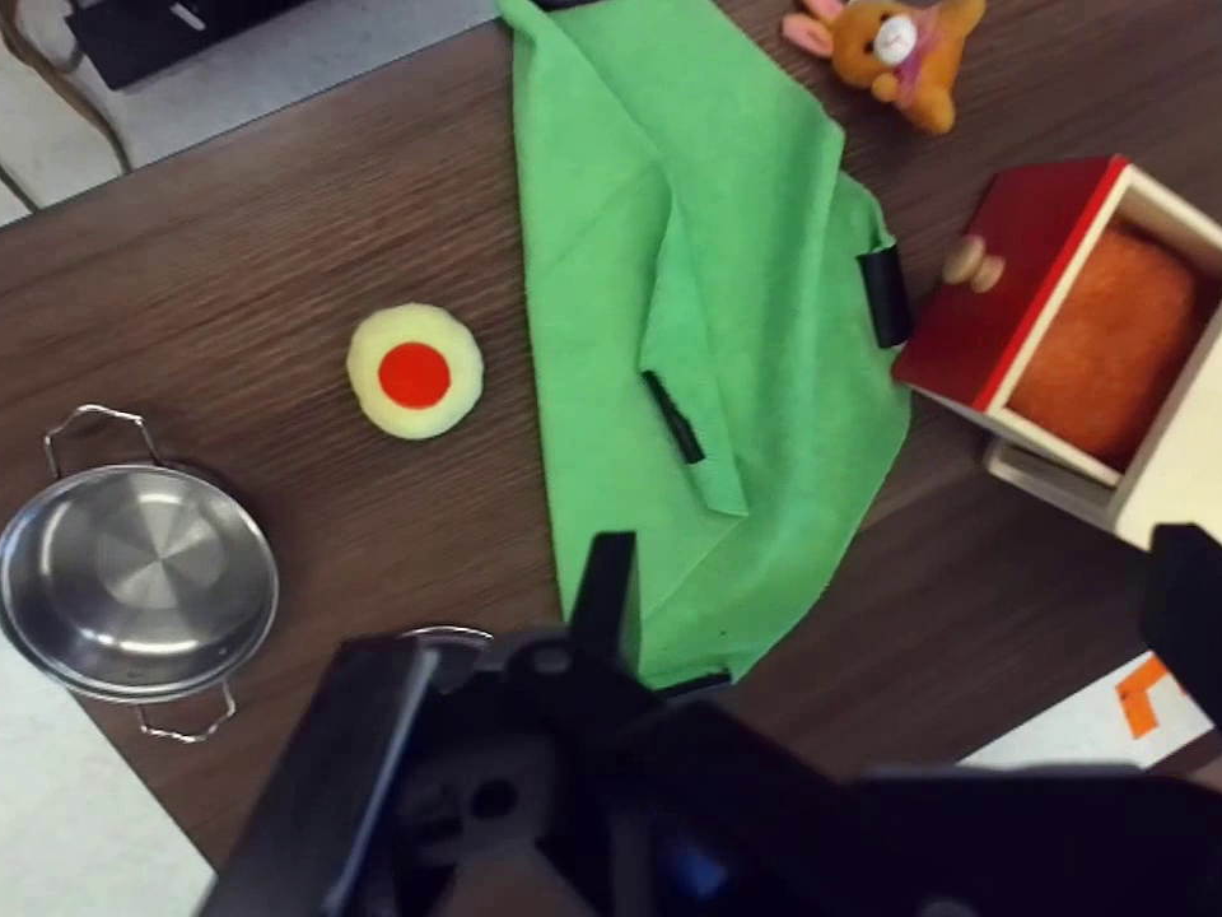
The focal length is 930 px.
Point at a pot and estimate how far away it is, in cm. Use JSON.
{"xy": [135, 582], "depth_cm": 39.3}
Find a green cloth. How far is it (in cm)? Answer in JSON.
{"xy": [738, 319], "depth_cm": 42.0}
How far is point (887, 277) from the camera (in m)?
0.431
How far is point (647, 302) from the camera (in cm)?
40.6
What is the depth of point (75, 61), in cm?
90.3
